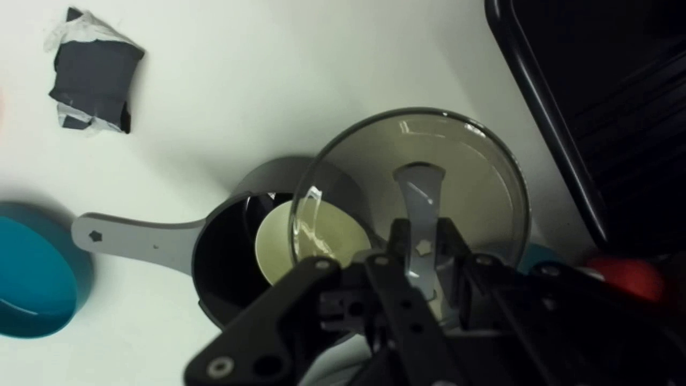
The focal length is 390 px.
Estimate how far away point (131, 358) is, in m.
0.368
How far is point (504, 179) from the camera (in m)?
0.184
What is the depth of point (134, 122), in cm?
27.9
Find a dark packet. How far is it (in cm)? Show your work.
Location: (97, 75)
Endpoints: (53, 64), (133, 80)
Size in pixels = sqrt((133 - 53)^2 + (80 - 64)^2) = 82 px
True size: about 5.4 cm
Depth = focal length * true size / size in pixels = 390 * 5.4 / 82 = 25.7 cm
